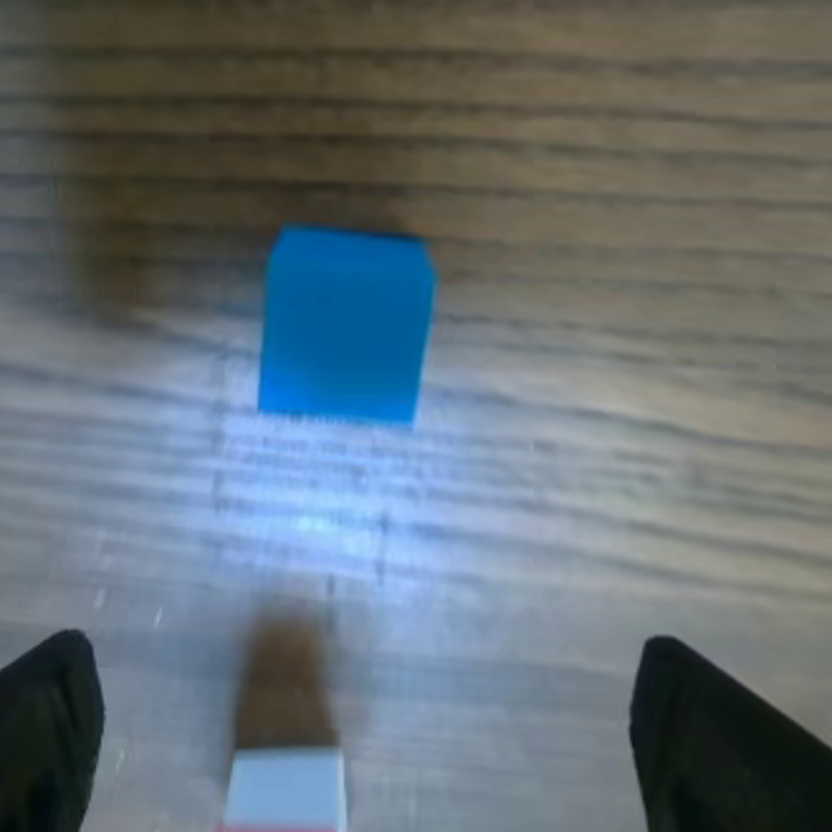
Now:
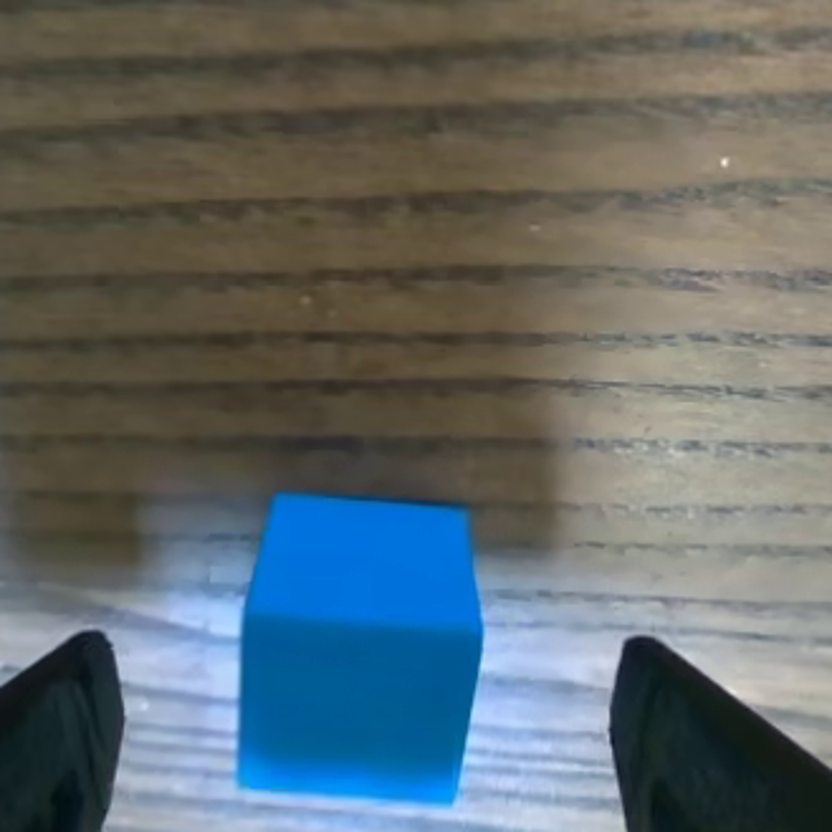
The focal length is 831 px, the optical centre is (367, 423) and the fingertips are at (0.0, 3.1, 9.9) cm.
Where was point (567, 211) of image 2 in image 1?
[497, 8]
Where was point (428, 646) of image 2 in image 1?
[397, 295]
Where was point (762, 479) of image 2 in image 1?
[636, 225]
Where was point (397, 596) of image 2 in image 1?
[375, 265]
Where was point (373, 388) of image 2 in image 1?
[358, 142]
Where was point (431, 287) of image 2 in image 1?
[402, 64]
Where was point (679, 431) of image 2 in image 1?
[575, 184]
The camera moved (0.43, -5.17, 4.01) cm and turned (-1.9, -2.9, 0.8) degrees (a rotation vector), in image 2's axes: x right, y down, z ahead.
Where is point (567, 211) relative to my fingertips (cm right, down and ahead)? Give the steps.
Same point in image 1: (497, 8)
Lens distortion: small
With the camera's turn undone = (497, 8) rotated by (1.9, 2.9, -0.8) degrees = (537, -33)
Shift in y = -33 − 211 = -244 px
Pixels from centre = -33 − 423 = -456 px
Depth = (focal length × move down − pixels from centre × move ahead) ÷ shift = (831 × (-5.17) − (-456) × 4.01) ÷ (-244) = (-4296.27 − (-1828.56)) ÷ (-244) = -2467.71 ÷ (-244) = 10.1 cm
Right of the camera = (x − centre x) × depth ÷ focal length = (567 − 367) × 10.1 ÷ 831 = 2.4 cm
Down from the camera = (y − centre y) × depth ÷ focal length = (211 − 423) × 10.1 ÷ 831 = -2.6 cm
From the fingertips = (right, down, depth) − fingertips = (2.4, -2.6, 10.1) − (0.0, 3.1, 9.9) = (2.4, -5.7, 0.2) cm
Is that point where the fingertips would close? no
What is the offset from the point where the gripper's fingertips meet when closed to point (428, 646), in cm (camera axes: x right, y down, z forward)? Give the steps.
Same point in image 1: (397, 295)
Lens distortion: small
With the camera's turn undone = (397, 295) rotated by (1.9, 2.9, -0.8) degrees = (438, 265)
Shift in y = 265 − 646 = -381 px
Pixels from centre = 265 − 423 = -158 px
Depth = (focal length × move down − pixels from centre × move ahead) ÷ shift = (831 × (-5.17) − (-158) × 4.01) ÷ (-381) = (-4296.27 − (-633.58)) ÷ (-381) = -3662.69 ÷ (-381) = 9.6 cm
Right of the camera = (x − centre x) × depth ÷ focal length = (428 − 367) × 9.6 ÷ 831 = 0.7 cm
Down from the camera = (y − centre y) × depth ÷ focal length = (646 − 423) × 9.6 ÷ 831 = 2.6 cm
From the fingertips = (right, down, depth) − fingertips = (0.7, 2.6, 9.6) − (0.0, 3.1, 9.9) = (0.7, -0.5, -0.3) cm
Is that point where the fingertips would close? yes
